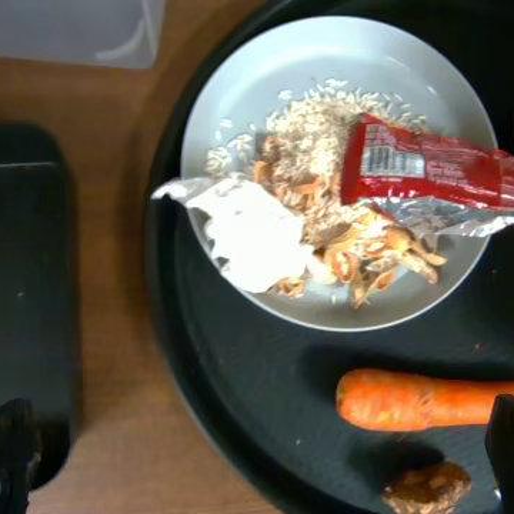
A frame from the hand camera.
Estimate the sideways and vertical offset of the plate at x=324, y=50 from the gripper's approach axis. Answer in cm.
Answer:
Move the gripper 3.6 cm right and 6.2 cm up.
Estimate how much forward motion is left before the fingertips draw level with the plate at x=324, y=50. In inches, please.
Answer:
Close to 9.5 in.
